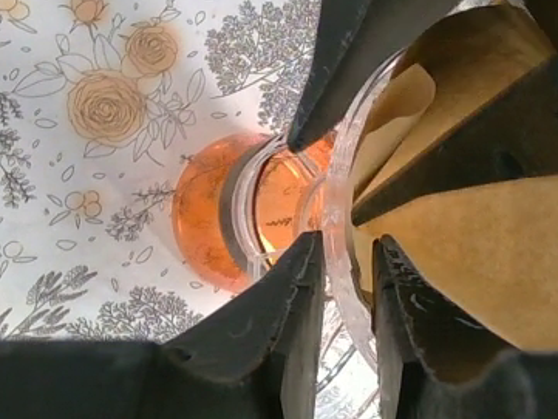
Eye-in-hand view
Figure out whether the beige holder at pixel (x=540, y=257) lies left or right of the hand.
right
